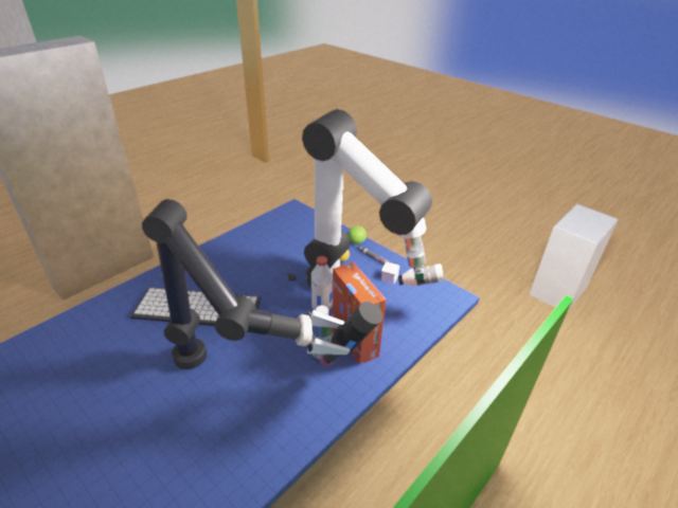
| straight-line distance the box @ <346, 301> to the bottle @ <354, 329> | 17.7 cm |
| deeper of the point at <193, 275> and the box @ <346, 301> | the box @ <346, 301> |
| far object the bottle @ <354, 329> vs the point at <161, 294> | the point at <161, 294> |
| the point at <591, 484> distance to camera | 175.2 cm |
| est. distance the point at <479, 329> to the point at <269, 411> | 151.5 cm |
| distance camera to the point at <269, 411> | 113.9 cm |
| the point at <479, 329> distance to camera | 237.1 cm |
